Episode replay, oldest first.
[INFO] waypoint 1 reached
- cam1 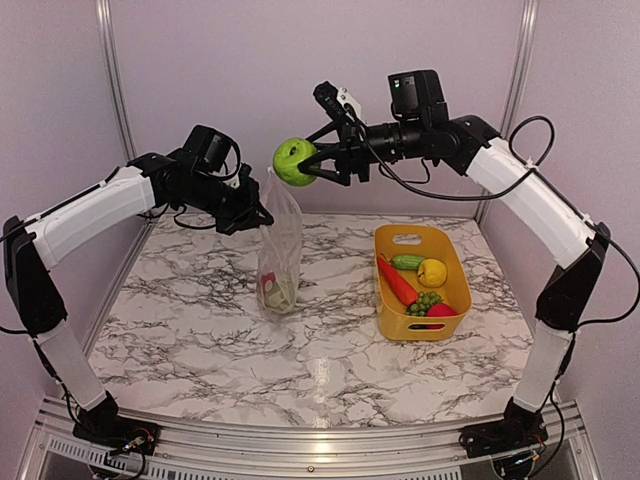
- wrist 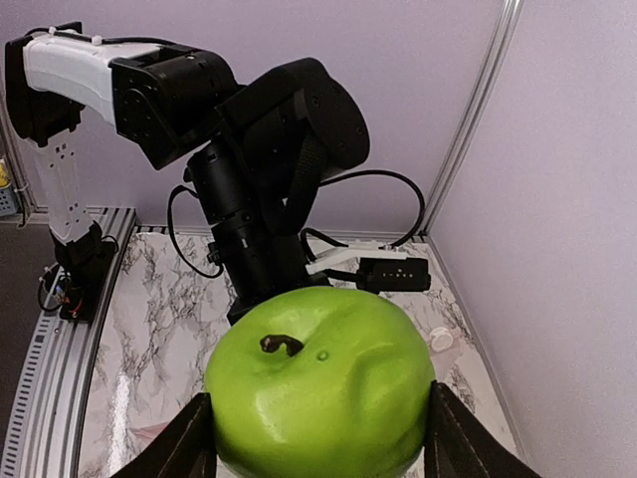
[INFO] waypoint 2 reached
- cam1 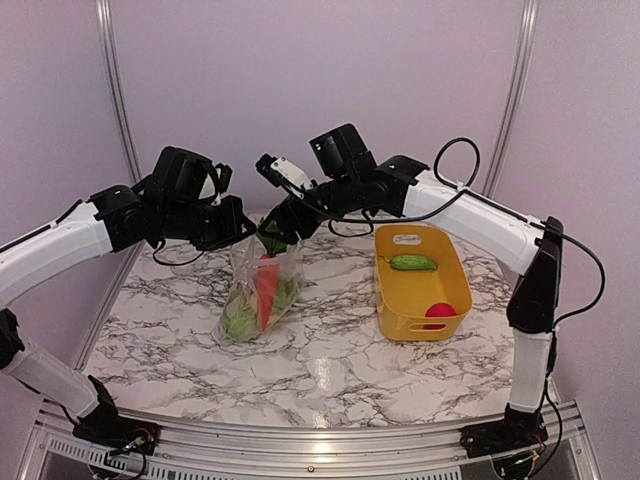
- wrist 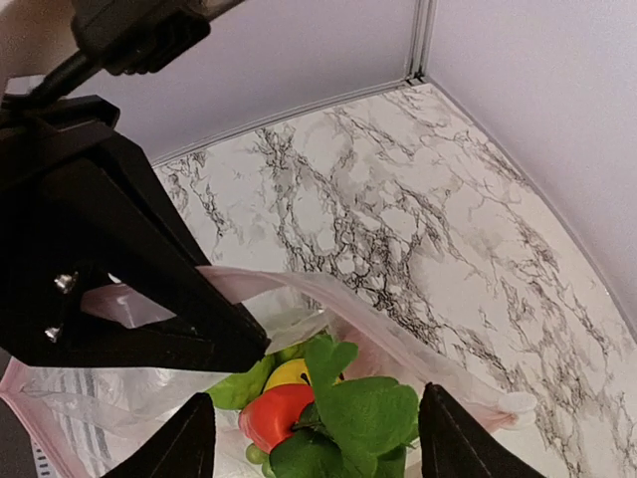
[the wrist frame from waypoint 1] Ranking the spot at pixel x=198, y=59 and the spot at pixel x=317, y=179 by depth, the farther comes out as the spot at pixel x=198, y=59.
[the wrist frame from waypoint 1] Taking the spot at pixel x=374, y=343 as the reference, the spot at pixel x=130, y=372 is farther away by 37.8cm.
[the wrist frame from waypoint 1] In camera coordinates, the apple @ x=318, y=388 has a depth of 7.3cm.
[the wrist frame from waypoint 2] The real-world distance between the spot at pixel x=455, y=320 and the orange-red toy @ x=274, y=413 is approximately 29.5cm.
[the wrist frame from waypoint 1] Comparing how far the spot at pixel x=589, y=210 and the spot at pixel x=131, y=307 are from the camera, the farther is the spot at pixel x=131, y=307.
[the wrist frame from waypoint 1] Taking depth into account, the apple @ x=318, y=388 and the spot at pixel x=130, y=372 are 51.5cm apart.
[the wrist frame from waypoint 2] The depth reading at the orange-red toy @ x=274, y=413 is 15.1cm.
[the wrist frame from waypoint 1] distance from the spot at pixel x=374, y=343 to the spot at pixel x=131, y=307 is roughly 58.5cm
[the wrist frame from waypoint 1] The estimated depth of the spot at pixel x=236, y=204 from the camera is 21.2cm.
